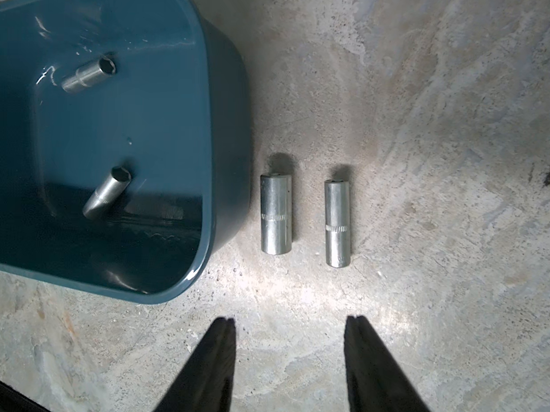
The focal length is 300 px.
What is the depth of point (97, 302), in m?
0.267
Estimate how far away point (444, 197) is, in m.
0.164
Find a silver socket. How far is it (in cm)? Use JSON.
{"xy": [275, 184], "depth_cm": 17.9}
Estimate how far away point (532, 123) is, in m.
0.147
